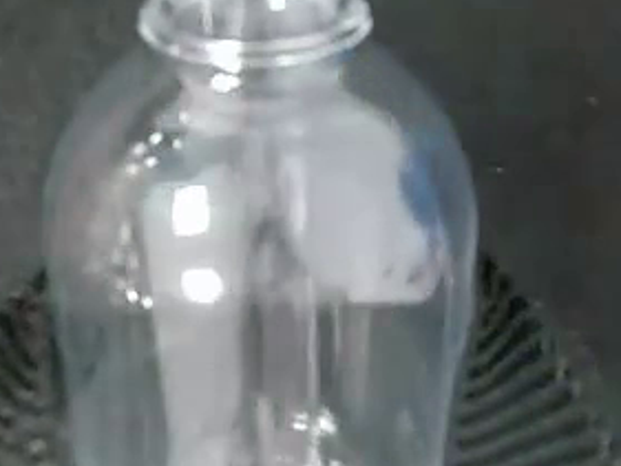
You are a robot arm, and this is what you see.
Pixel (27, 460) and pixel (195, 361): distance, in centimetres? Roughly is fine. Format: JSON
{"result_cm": 2}
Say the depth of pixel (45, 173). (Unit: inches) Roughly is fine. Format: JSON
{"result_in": 6}
